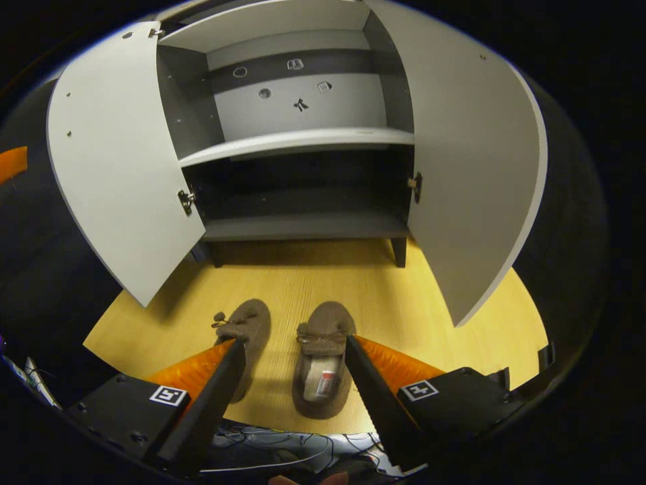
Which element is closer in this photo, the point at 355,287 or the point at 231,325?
the point at 231,325

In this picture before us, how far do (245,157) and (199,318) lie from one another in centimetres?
53.0

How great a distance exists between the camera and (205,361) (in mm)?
99

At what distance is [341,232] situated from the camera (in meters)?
0.420

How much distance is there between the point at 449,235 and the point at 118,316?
29.28 inches

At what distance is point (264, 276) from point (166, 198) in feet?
0.960

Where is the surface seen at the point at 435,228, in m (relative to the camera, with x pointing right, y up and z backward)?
(0.173, 0.025, -0.297)

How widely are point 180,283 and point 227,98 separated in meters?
0.630

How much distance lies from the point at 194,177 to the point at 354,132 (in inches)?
14.10

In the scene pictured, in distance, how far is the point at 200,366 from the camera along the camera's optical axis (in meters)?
0.092

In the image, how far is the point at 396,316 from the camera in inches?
14.68

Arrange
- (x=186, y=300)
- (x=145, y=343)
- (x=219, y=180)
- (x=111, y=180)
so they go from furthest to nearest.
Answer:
(x=219, y=180)
(x=186, y=300)
(x=145, y=343)
(x=111, y=180)

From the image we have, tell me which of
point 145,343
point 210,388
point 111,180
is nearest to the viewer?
point 210,388

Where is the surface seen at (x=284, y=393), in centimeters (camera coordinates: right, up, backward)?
(-4.7, -26.3, -25.3)

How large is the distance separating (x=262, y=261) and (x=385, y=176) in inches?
16.45

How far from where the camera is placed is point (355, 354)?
12.5 centimetres

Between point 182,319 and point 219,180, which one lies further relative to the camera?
point 219,180

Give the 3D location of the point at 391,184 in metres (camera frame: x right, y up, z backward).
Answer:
(0.177, 0.164, -0.515)

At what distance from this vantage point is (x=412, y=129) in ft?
1.145

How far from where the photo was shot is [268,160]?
60.1cm

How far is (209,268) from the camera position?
20.12 inches

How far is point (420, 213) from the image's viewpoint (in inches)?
13.67

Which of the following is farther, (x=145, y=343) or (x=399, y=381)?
(x=145, y=343)
